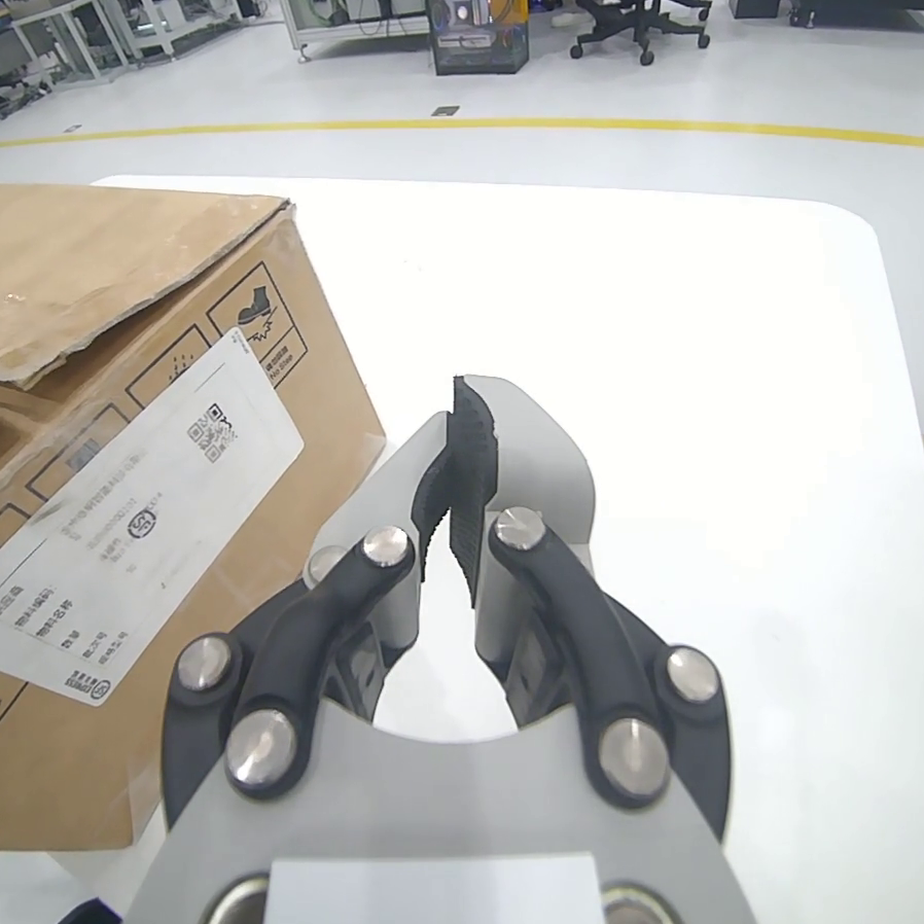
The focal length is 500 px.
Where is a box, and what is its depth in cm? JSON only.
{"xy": [72, 304], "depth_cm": 16.2}
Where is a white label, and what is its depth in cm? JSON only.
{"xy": [77, 594], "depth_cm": 15.5}
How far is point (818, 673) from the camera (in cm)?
20.3
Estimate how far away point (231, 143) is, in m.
2.446
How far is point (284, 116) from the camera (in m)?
2.571
